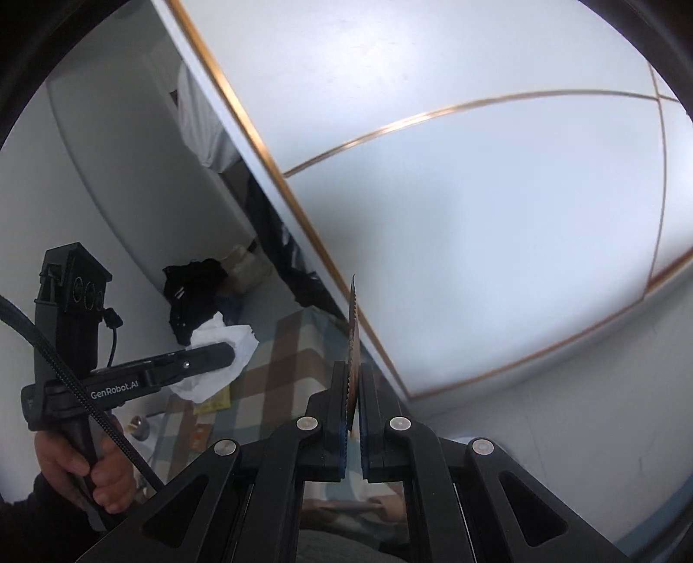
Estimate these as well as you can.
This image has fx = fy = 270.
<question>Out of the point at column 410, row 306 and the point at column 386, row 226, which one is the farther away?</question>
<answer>the point at column 410, row 306</answer>
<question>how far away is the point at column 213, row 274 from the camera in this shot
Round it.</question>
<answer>1.45 m</answer>
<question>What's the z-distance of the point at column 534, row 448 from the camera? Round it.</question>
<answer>0.46 m</answer>
